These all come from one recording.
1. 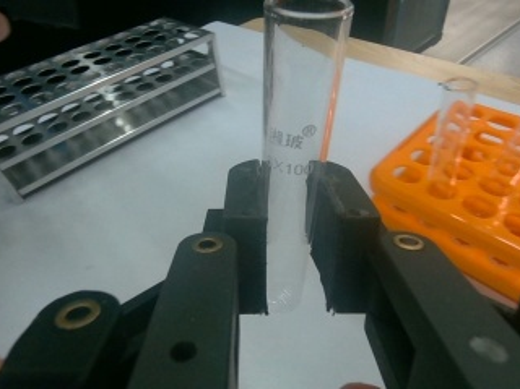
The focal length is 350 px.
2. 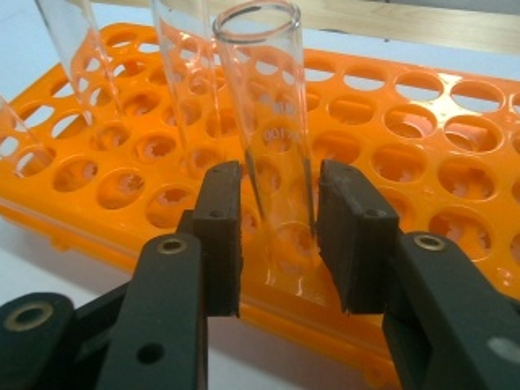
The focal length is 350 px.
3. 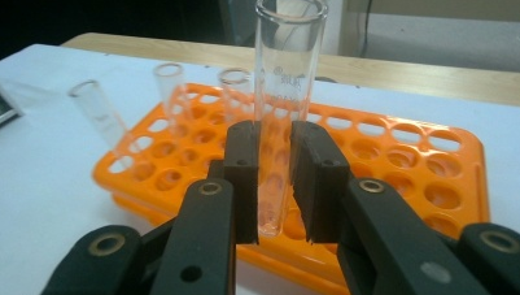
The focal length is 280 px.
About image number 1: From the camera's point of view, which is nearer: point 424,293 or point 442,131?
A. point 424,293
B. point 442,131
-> A
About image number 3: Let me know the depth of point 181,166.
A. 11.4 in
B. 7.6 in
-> B
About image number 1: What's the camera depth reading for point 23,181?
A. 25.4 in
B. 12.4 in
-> B
